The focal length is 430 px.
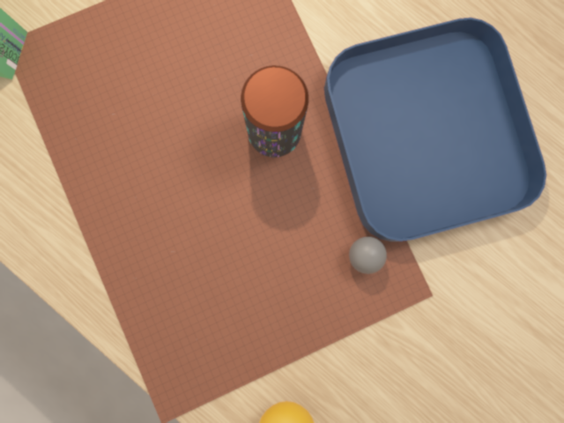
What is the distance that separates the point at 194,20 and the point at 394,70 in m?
0.260

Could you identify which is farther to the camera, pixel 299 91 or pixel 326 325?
pixel 326 325

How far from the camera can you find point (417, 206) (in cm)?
52.3

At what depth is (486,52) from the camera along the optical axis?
1.781 feet

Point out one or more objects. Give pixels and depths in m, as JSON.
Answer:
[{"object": "can", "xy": [274, 109], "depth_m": 0.409}, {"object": "tray", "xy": [434, 129], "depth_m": 0.532}, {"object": "ball", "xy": [367, 255], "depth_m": 0.478}]

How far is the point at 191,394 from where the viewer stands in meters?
0.501

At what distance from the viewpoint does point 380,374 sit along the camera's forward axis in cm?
50.9

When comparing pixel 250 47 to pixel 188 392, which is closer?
pixel 188 392

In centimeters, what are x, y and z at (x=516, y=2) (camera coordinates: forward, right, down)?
(55.5, 30.4, -27.1)

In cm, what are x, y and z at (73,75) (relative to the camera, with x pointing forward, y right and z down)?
(53.3, -25.9, -16.9)

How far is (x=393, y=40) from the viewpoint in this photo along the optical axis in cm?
52.0

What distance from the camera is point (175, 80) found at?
1.754 ft

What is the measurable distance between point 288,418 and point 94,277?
0.276 m

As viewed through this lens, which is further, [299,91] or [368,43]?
[368,43]

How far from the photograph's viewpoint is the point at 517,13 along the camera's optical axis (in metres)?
0.553

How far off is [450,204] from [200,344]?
345 mm

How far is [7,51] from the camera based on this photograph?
1.672ft

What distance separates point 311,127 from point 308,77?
0.064 m
